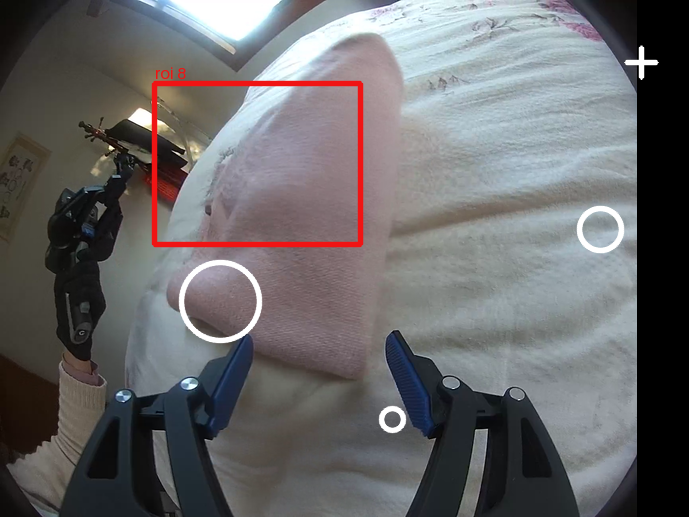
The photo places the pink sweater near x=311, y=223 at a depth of 16.4 cm.
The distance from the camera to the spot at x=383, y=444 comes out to 11.5 cm.
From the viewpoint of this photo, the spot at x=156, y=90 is 150.6 cm away.
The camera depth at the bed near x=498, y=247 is 11.3 cm.
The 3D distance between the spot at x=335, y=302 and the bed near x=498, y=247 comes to 10.7 cm.
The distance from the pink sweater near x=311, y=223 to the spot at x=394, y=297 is 7.4 cm.
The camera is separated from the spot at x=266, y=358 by 18.0 cm.
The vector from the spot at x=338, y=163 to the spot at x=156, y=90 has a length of 270.8 cm.
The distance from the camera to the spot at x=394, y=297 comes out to 14.8 cm.
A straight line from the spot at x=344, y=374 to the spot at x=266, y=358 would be 6.7 cm long.
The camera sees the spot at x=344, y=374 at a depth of 14.5 cm.
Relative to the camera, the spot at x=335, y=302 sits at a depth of 15.4 cm.
